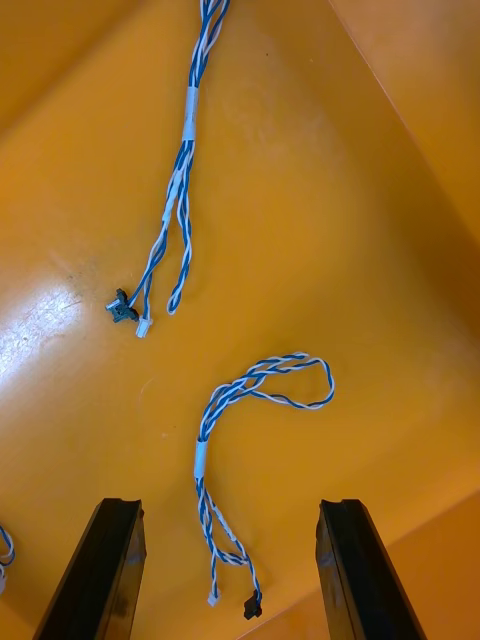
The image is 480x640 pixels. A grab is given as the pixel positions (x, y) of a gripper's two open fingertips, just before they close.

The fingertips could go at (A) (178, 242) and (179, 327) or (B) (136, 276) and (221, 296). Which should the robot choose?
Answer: B

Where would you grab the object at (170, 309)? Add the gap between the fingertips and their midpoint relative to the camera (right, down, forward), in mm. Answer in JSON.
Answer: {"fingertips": [[150, 273], [210, 297]], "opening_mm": 27, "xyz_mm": [-22, -14, 168]}

